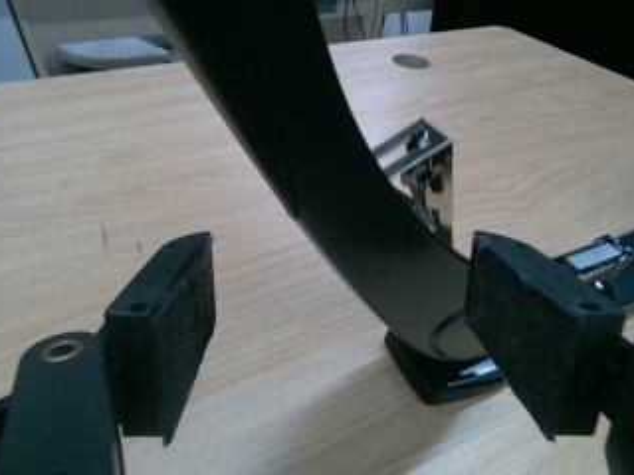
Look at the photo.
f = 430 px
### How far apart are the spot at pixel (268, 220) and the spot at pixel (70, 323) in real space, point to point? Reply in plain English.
I get 0.142 m.

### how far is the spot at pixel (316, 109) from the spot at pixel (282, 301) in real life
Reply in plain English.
Around 0.184 m.

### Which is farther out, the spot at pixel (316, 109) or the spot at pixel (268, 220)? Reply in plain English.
The spot at pixel (268, 220), I'd say.

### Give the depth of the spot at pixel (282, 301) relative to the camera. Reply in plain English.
Estimated at 0.258 m.

